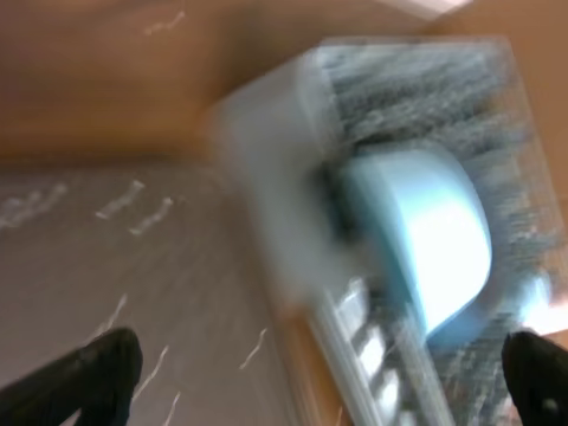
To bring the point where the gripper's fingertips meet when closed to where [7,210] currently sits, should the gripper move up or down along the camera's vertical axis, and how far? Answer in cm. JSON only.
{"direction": "up", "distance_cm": 3.5}

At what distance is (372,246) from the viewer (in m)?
0.259

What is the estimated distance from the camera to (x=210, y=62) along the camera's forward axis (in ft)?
1.048

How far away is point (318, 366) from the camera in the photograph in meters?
0.329

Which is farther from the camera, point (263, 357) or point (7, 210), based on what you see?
point (263, 357)

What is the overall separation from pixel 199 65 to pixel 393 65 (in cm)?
17.0

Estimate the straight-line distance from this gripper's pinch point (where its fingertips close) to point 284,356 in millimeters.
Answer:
226

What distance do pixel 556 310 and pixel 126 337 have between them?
1.966 feet

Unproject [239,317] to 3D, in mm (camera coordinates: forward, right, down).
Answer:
(288, -32, 77)

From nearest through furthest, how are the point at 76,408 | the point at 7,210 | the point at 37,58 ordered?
the point at 76,408
the point at 7,210
the point at 37,58

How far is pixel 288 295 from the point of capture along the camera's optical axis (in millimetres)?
321

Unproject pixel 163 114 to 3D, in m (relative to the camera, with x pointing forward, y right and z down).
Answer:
(0.283, -0.084, -0.070)

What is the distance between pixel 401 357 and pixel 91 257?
22.3 centimetres

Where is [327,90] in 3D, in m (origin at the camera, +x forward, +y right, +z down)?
(0.252, 0.029, -0.081)

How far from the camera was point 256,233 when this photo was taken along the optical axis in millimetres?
310

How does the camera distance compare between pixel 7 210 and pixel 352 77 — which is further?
pixel 352 77

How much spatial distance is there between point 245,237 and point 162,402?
0.123 m

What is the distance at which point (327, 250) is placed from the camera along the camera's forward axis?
285mm

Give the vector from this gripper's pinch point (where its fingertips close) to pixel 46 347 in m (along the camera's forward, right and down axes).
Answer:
(0.116, -0.131, 0.036)

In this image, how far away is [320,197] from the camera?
0.274m

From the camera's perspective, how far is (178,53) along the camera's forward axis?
0.300 m

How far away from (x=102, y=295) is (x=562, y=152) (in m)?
0.750

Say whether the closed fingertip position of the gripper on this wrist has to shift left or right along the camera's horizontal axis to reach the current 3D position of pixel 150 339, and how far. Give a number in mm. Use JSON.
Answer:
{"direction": "left", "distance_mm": 90}

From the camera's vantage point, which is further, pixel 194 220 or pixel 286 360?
pixel 286 360

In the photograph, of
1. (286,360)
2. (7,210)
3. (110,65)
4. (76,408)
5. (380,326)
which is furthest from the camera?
(286,360)

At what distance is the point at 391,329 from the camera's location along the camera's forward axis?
281 millimetres

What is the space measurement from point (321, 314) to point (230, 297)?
7.8 cm
